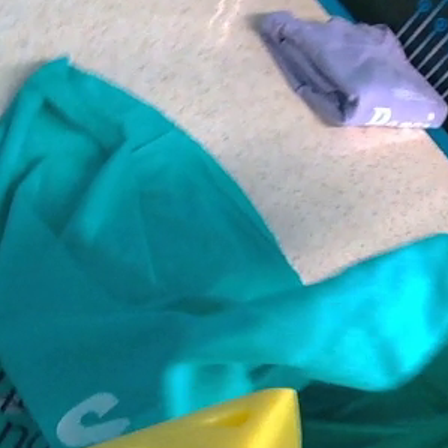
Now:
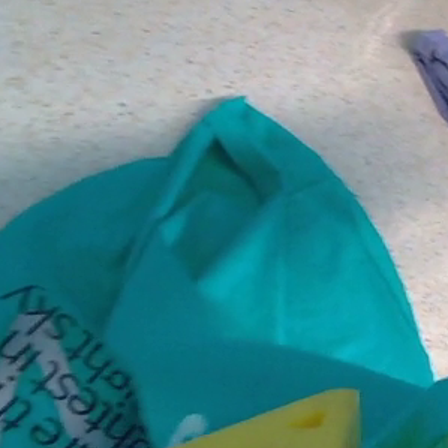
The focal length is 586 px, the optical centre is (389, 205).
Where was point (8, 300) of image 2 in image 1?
out of view
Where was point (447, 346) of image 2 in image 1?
hidden
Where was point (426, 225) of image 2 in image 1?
[289, 194]
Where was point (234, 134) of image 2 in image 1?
[82, 113]
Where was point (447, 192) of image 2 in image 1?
[306, 163]
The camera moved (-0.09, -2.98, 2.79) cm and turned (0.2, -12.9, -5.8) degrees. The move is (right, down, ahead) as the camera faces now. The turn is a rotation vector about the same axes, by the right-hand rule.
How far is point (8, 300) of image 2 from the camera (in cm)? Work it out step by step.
In image 1: out of view, so can't triangulate
Estimated depth ~ 28.4 cm
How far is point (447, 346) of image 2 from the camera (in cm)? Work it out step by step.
In image 1: hidden, so can't triangulate
Estimated depth ~ 46.4 cm
